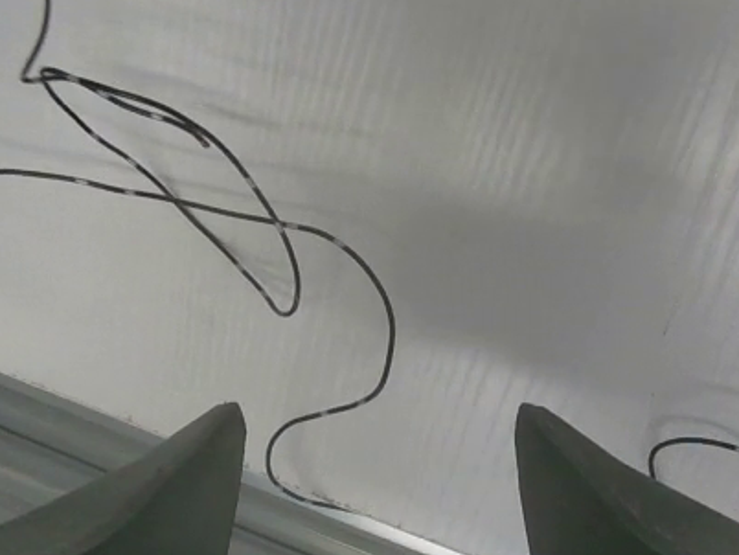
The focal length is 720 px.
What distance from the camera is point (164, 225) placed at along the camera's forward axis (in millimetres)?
226

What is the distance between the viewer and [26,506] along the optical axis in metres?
0.268

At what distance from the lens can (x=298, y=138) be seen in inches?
8.16

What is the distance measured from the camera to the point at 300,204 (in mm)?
211

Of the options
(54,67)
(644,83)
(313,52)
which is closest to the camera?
(644,83)

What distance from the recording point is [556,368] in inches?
7.79

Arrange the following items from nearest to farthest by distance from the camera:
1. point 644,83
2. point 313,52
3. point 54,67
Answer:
point 644,83, point 313,52, point 54,67

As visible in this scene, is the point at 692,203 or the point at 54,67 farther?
the point at 54,67

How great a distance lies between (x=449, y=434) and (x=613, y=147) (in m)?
0.092

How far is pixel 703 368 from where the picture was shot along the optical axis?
0.610 ft

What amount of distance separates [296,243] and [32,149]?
0.094 metres

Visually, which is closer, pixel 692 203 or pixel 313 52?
pixel 692 203

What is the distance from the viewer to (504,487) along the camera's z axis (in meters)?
0.209

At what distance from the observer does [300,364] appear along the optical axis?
0.221 m

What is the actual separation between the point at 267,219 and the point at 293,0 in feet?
0.197

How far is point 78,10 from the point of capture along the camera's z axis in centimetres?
22.0

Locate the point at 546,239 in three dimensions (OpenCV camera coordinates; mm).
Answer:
(47, -10, 192)

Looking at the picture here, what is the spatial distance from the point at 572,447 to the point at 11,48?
0.209m

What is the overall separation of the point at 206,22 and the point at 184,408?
0.120 meters

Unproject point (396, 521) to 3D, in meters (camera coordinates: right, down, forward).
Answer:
(0.009, 0.078, 0.222)

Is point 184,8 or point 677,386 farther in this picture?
point 184,8

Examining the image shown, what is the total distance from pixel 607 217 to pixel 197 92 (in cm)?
12.1

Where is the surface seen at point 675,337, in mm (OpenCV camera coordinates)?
(81, 16, 187)
